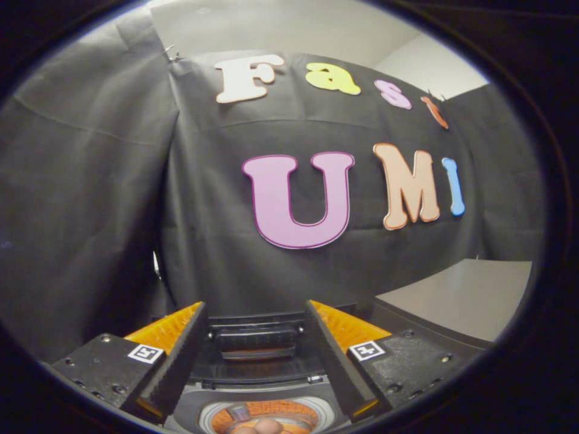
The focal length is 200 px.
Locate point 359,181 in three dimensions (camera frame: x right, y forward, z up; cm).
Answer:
(20.1, 53.4, 11.5)

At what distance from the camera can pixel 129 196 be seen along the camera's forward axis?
0.868 feet

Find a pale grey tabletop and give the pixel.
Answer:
[464, 295]

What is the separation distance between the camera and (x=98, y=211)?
188 mm

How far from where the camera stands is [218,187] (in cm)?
50.6

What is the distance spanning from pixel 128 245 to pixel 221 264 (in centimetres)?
26.8

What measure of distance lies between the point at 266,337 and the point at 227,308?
0.293m

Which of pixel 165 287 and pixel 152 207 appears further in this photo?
pixel 165 287

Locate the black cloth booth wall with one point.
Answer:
(81, 211)

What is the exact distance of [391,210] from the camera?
530 millimetres

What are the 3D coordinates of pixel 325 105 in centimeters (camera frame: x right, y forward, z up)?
(13.3, 54.7, 41.8)

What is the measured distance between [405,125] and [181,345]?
36.11 inches

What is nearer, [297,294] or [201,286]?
[201,286]

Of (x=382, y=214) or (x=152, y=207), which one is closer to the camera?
(x=152, y=207)

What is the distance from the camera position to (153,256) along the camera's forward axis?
1.254 ft

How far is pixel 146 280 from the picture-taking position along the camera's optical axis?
1.087 feet

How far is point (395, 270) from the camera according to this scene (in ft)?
1.822

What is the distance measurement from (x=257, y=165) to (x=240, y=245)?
0.818 ft

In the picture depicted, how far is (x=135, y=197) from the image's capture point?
28.0cm
